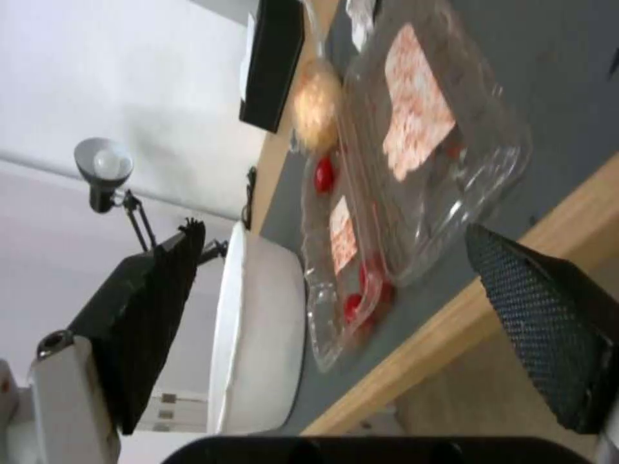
Prompt: Can you tell how far the spot at pixel column 471, row 220 is from the camera? Report lengths in mm. Leave out the unit.
Response: 186

Prompt: Say which is more distant from the camera: the spot at pixel column 424, row 427 or the spot at pixel column 320, row 175.
Response: spot at pixel column 424, row 427

Prompt: What depth does the camera see the spot at pixel column 159, row 102 at? Report lengths in mm. Leave out the unit.
Response: 867

Prompt: I need the actual distance from the spot at pixel column 424, row 427 to the spot at pixel column 416, row 238, not the on-screen one. Report lengths in mm. Leave out the unit.
Response: 1093

Prompt: Tell which is farther away: the spot at pixel column 75, row 26 or the spot at pixel column 454, row 42.
Response: spot at pixel column 75, row 26

